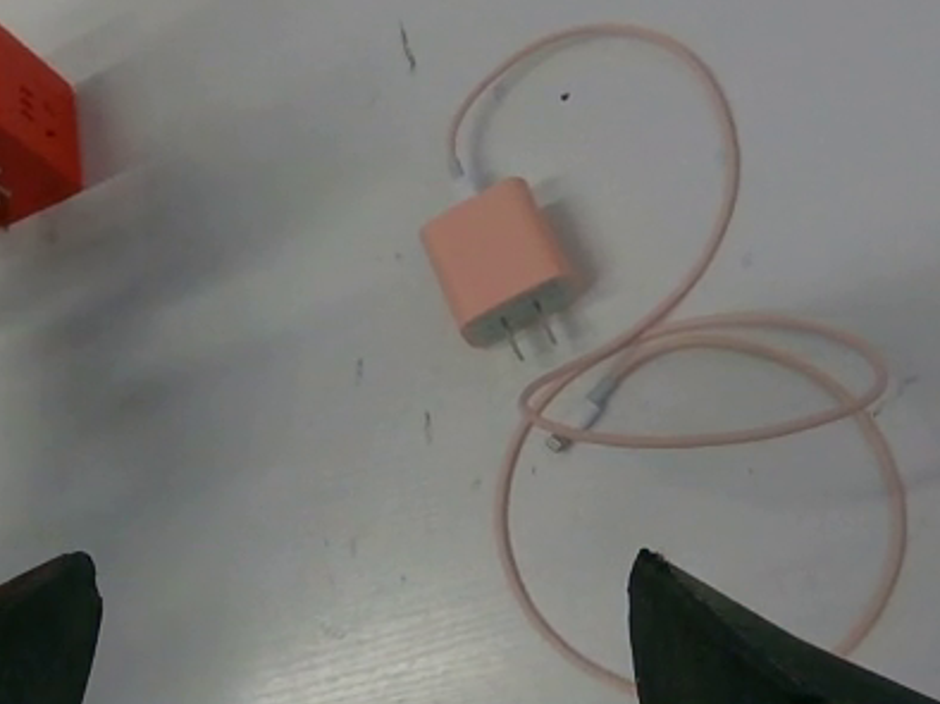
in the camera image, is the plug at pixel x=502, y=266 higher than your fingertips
Yes
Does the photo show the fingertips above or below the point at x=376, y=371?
Below
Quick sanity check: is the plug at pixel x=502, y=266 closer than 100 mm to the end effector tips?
No
